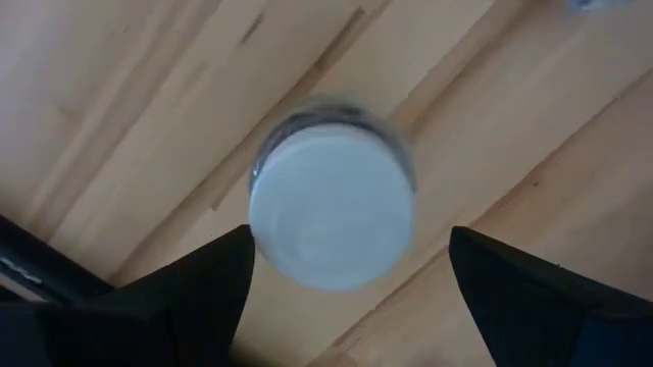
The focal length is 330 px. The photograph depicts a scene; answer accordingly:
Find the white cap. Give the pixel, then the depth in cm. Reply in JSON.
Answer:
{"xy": [332, 216], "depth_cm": 9.5}

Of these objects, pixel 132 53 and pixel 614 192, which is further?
pixel 614 192

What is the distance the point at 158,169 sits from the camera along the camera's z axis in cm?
21.4

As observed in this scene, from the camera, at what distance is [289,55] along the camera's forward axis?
0.624 feet

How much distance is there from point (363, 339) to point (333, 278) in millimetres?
184

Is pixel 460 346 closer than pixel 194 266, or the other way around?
pixel 194 266

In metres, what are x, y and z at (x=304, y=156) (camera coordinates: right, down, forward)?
(-0.007, -0.008, 0.091)

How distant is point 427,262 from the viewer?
0.235m

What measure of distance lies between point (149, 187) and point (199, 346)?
179mm

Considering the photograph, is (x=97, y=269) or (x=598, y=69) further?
(x=97, y=269)

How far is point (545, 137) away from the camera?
204 millimetres

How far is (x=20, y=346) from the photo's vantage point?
0.111 feet

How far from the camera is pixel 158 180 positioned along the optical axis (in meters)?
0.217

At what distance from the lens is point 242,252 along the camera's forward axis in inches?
3.58

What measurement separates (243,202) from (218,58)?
9.0 centimetres

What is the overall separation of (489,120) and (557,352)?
0.535 feet

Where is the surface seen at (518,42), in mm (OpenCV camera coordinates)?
(108, -82, 186)

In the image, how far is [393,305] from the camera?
24.8 cm
